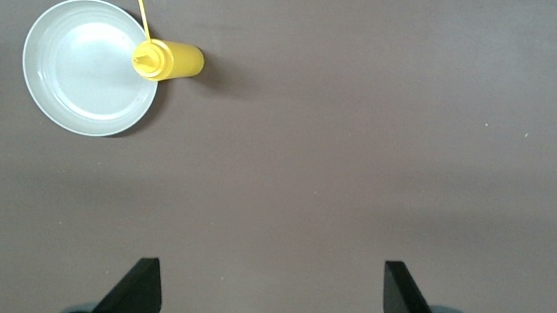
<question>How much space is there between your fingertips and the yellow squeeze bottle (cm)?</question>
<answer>32.6 centimeters</answer>
